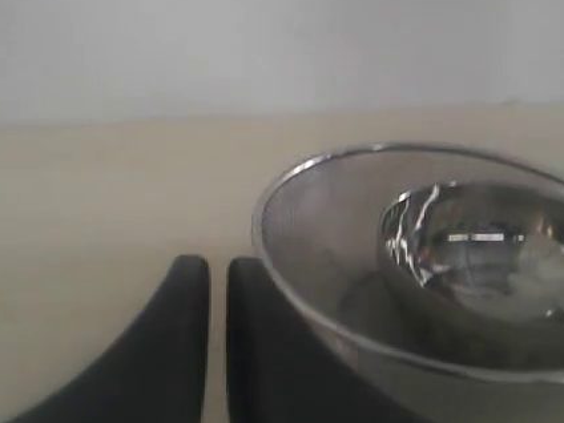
Locate the colander and estimate the distance from the camera (centimeters). <337, 262>, 45.9 cm
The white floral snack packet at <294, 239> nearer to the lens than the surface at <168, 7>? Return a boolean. white floral snack packet not visible
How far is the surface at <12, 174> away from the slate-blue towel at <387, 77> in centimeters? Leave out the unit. not in the image
